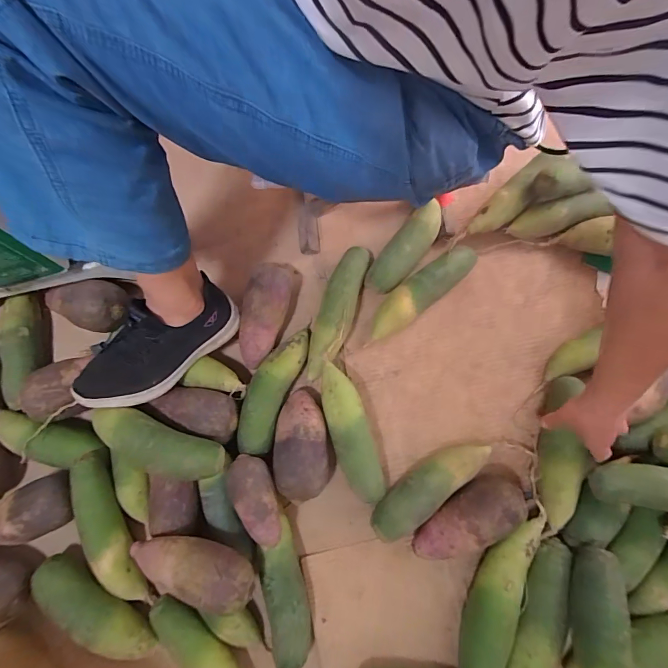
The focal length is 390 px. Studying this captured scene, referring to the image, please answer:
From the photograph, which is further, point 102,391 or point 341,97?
point 102,391

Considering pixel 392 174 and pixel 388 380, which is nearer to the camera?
pixel 392 174

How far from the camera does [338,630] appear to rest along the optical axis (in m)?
0.523

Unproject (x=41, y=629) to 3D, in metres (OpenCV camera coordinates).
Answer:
(-0.422, 0.427, 0.544)

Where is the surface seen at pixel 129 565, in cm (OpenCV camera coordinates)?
(-27.7, 31.3, 51.4)

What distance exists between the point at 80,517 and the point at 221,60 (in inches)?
21.71

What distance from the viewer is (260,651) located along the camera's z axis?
51.9cm

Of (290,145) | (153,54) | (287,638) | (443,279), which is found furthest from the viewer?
(443,279)

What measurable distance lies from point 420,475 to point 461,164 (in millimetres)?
392

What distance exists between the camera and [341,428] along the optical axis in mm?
529

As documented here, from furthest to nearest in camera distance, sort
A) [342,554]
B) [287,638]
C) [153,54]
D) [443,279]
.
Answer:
[443,279]
[342,554]
[287,638]
[153,54]

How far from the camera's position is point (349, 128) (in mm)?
302

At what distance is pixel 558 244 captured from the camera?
658 millimetres

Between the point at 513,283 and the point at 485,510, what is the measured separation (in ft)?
1.182

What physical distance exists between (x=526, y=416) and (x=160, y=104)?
59.2 centimetres

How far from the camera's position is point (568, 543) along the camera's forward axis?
0.524m

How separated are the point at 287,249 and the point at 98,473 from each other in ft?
1.440

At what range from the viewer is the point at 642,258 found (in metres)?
0.269

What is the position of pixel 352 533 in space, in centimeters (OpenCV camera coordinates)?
(2.7, 28.6, 55.1)

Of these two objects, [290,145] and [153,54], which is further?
[290,145]

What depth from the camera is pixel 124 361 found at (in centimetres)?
52.5

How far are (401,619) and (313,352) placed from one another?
391mm

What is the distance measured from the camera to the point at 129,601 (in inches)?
20.25
